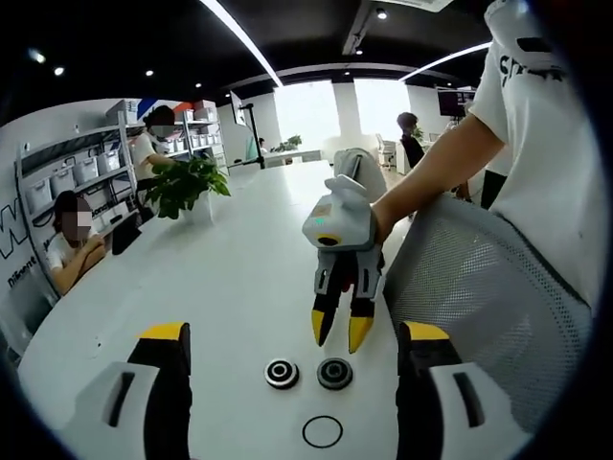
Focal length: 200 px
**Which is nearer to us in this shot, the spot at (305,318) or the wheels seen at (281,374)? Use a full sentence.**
Between the spot at (305,318) and the wheels seen at (281,374), the one more in the foreground is the wheels seen at (281,374).

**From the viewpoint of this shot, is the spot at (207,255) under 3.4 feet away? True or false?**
true

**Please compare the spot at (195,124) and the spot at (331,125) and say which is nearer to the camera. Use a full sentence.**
In the comparison between the spot at (195,124) and the spot at (331,125), the closer to the camera is the spot at (195,124).

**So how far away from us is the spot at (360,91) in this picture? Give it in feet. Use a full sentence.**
From the viewpoint of this photo, the spot at (360,91) is 14.9 feet away.

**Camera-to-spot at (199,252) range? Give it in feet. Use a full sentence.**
In this image, the depth of the spot at (199,252) is roughly 1.8 feet.

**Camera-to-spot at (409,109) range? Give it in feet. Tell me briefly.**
The depth of the spot at (409,109) is 15.0 feet.

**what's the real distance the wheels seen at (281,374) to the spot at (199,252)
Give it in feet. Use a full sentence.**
The vector from the wheels seen at (281,374) to the spot at (199,252) has a length of 1.5 feet.

